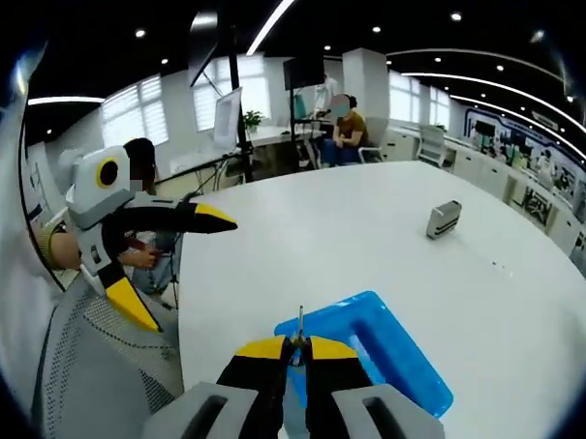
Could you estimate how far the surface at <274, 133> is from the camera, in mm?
It's roughly 2143 mm from the lens.

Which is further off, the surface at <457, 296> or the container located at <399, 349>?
I think the surface at <457, 296>.

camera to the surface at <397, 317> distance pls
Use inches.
About 9.0 in.

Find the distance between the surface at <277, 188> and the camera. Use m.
Estimated at 0.641 m.

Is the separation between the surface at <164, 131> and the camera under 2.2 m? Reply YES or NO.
NO

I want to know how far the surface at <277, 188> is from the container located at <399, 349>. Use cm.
It's about 55.8 cm.

